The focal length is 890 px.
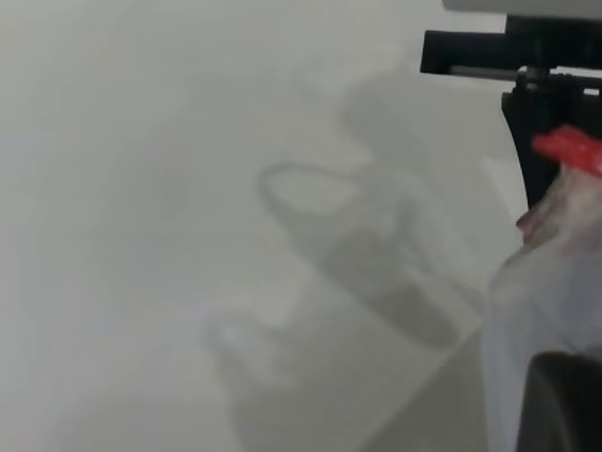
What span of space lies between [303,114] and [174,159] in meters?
0.089

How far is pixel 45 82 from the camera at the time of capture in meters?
0.465

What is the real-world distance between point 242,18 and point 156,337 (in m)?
0.261

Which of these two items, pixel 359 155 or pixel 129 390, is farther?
pixel 359 155

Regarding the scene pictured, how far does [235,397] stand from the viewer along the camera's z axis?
35.5cm

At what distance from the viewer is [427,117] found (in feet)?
1.728

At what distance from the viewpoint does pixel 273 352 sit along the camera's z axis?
14.80 inches

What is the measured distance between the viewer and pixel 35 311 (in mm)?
361

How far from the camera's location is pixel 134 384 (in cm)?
34.8

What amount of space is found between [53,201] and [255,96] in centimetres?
14.4

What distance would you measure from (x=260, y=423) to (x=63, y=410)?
7.5cm

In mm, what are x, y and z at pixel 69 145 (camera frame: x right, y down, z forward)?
(-114, -40, 435)

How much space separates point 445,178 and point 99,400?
9.18 inches

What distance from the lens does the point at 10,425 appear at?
324 millimetres

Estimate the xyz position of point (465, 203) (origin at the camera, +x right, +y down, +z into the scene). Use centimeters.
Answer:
(8.7, -1.2, 47.6)

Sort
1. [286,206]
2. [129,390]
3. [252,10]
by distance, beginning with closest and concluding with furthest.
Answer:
[129,390] → [286,206] → [252,10]

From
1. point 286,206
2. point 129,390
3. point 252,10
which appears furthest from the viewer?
point 252,10

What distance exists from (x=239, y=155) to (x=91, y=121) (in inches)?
3.06

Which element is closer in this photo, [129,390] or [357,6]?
[129,390]

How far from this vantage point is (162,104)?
47.6 cm

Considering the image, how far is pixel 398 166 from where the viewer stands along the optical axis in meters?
0.485

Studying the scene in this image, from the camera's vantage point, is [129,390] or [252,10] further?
[252,10]

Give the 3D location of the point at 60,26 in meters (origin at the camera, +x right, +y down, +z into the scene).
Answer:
(-0.137, -0.114, 0.504)
